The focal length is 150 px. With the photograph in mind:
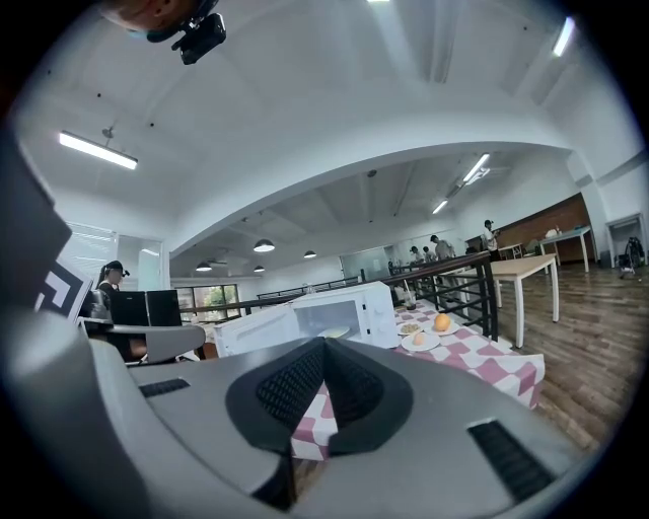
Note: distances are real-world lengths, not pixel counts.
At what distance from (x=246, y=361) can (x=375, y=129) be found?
2.032 meters

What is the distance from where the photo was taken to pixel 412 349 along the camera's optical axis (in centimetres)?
45.2

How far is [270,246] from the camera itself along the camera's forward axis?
350.1cm

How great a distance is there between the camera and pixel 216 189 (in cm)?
191.0

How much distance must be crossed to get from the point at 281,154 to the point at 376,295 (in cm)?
193.0

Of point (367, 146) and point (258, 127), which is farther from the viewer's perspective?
point (258, 127)

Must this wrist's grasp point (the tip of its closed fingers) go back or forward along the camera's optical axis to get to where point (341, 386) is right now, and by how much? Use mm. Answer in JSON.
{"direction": "back", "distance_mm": 27}

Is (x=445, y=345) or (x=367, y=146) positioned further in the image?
(x=367, y=146)

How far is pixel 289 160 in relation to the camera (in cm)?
159.9

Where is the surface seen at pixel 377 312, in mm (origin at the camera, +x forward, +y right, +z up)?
(529, 199, -197)

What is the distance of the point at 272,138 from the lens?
1661mm

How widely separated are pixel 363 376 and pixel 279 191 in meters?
1.856

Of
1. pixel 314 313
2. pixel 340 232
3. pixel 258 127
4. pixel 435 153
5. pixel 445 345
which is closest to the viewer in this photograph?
pixel 445 345

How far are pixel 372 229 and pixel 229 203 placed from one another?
3671mm

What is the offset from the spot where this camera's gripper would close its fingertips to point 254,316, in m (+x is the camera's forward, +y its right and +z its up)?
(0.344, -0.217, -0.132)

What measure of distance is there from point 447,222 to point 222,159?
17.941 ft

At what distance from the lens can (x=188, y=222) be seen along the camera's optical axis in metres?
2.080

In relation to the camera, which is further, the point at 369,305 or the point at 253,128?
the point at 253,128

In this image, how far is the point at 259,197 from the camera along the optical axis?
5.559ft

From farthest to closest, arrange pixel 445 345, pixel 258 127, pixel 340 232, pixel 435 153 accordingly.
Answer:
pixel 340 232
pixel 258 127
pixel 435 153
pixel 445 345

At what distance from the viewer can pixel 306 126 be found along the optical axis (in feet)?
5.067

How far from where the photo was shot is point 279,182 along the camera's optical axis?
1.623m

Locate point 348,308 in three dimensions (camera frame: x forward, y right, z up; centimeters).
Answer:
(67.8, 11.3, -22.7)

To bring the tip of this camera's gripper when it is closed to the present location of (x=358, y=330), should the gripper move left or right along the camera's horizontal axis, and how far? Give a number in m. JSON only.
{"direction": "right", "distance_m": 0.166}

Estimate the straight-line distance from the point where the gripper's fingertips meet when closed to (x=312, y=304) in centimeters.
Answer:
55.0

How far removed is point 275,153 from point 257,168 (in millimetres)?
307

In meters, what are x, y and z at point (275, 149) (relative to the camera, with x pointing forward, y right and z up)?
(1.655, -0.614, 1.400)
